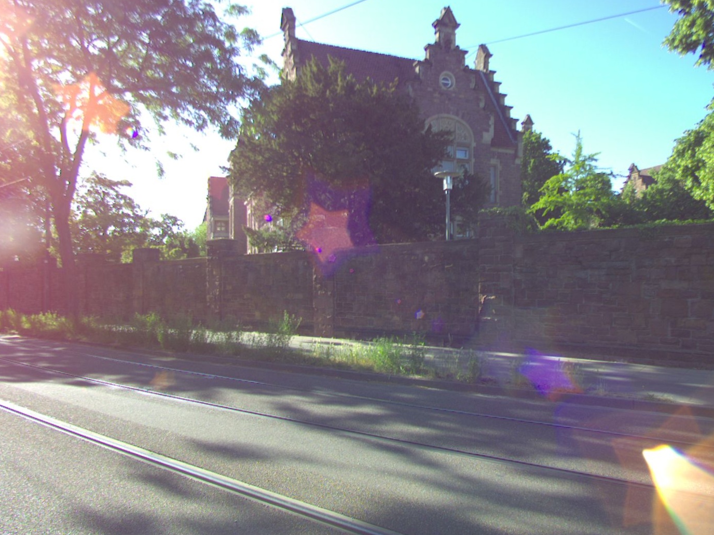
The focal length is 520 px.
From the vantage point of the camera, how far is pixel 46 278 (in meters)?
24.4

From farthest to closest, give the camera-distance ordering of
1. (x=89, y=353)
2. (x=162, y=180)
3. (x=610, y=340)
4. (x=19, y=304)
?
1. (x=19, y=304)
2. (x=162, y=180)
3. (x=89, y=353)
4. (x=610, y=340)

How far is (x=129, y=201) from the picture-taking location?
4497cm

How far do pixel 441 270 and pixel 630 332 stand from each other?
12.8 ft

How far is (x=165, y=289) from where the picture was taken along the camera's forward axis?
18.5 m

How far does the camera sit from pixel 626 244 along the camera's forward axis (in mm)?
8903

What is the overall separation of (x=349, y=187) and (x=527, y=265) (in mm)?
8834

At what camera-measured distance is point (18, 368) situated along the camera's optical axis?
10.3 metres

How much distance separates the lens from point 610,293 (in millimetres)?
9081

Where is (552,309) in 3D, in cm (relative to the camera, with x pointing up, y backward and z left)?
(-77, -972, -372)

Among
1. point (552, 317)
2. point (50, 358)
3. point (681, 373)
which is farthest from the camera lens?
point (50, 358)

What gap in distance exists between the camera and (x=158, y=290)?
18.7 meters

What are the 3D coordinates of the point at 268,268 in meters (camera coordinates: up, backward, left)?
(-0.04, -14.97, 2.55)

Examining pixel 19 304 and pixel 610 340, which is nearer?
pixel 610 340

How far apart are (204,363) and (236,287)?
541 cm

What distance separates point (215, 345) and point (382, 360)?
434 centimetres

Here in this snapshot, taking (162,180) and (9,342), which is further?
(162,180)

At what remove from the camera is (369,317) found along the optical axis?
1251 cm

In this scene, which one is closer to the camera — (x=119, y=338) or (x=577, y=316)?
(x=577, y=316)

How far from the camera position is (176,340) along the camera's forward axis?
38.0ft

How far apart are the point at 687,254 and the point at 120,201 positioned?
44564 millimetres

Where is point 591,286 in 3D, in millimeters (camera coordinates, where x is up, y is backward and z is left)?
(-338, -9307, -4273)

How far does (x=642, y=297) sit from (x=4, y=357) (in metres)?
13.2
